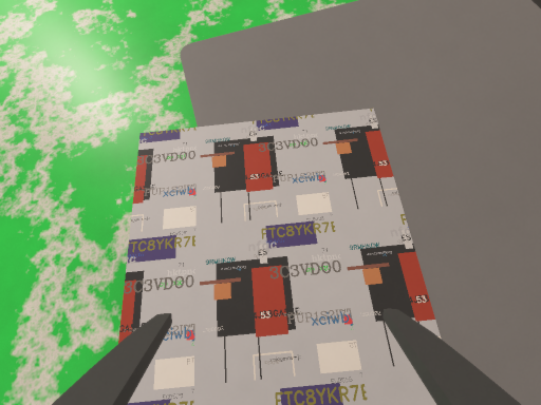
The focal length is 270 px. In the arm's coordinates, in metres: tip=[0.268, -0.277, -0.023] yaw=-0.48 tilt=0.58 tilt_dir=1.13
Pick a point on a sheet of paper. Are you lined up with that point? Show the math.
Sheet of paper: pixel (273, 265)
Spot straight below the gripper: (279, 314)
Offset right in the image ≈ -0.004 m
Offset up in the image ≈ 0.033 m
Image right, in the arm's axes = (cos(yaw), sin(yaw)) = (cos(-0.48), sin(-0.48)) = (0.887, -0.462)
Image up, in the arm's axes = (-sin(yaw), cos(yaw)) = (0.462, 0.887)
Move = offset right × image right + offset up × image up = -0.004 × (0.887, -0.462) + 0.033 × (0.462, 0.887) = (0.012, 0.031) m
Target = tip + move = (0.268, -0.277) + (0.012, 0.031) = (0.280, -0.246) m
Distance to move = √(0.012² + 0.031²) = 0.033 m
Lined up (within 0.02 m)? 0.033 ≥ 0.02, so no
